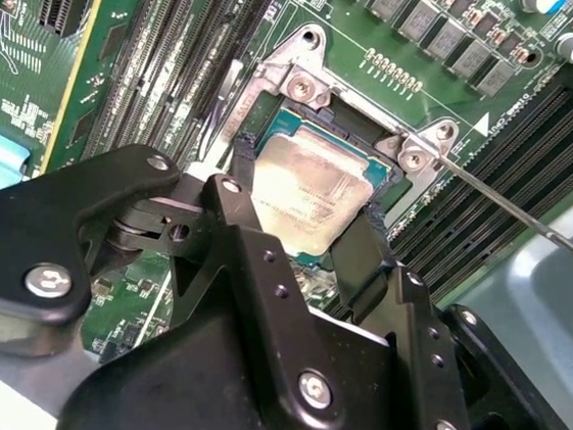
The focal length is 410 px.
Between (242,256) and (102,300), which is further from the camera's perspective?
(102,300)

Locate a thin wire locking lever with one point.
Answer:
(518, 213)

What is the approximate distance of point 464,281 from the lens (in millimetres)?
177

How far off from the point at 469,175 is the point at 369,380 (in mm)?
76

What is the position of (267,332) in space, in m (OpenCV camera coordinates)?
(-0.003, 0.020, 0.067)

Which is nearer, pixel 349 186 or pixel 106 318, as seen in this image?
pixel 349 186

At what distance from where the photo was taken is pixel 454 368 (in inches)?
3.39

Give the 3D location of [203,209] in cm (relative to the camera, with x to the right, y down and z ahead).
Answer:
(-2.2, -0.1, 10.7)

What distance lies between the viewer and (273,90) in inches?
5.19

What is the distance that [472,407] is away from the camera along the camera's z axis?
9.8 cm

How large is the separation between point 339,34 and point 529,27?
5.6 centimetres

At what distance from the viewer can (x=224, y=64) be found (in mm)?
128

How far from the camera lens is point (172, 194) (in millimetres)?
106

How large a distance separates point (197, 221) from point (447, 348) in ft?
0.22

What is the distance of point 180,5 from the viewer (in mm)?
118

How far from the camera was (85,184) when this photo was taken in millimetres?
83

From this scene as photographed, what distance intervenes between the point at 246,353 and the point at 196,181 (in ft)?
0.20

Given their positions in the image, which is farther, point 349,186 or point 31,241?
point 349,186

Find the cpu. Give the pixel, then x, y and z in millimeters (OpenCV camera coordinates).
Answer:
(312, 189), at (9, -9, 144)
